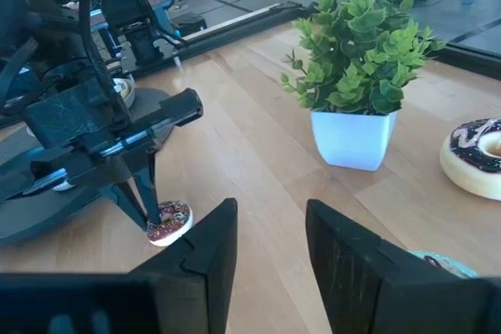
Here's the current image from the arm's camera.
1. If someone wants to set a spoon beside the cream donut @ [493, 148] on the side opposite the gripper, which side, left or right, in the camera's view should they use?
right
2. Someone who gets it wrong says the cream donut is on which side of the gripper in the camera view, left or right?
left
